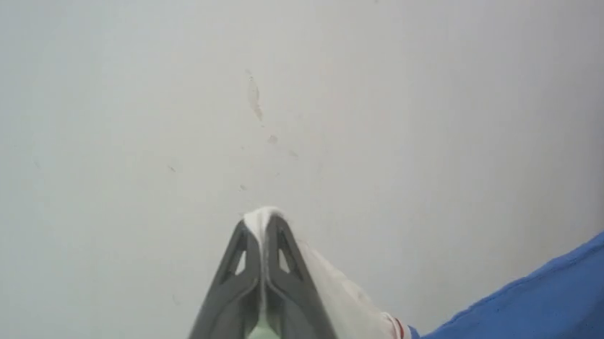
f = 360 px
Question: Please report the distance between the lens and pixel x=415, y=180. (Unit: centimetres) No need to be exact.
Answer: About 72 centimetres.

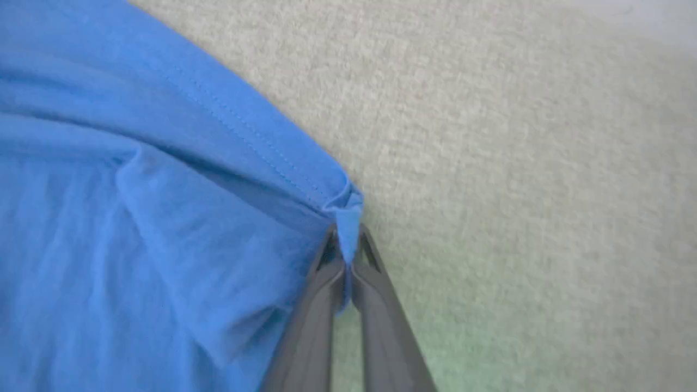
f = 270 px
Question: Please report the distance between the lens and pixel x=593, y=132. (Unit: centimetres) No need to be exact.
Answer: About 11 centimetres.

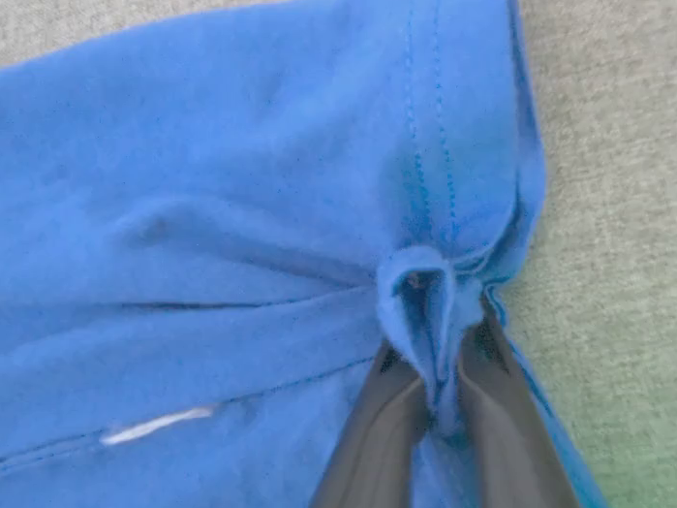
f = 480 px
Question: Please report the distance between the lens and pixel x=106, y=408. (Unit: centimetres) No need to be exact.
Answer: About 12 centimetres.

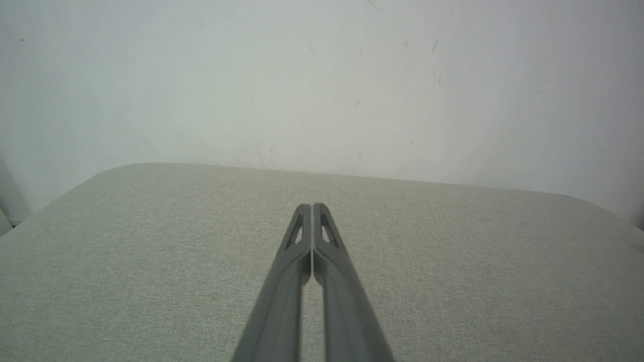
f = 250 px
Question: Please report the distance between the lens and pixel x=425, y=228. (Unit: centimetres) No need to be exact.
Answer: About 34 centimetres.

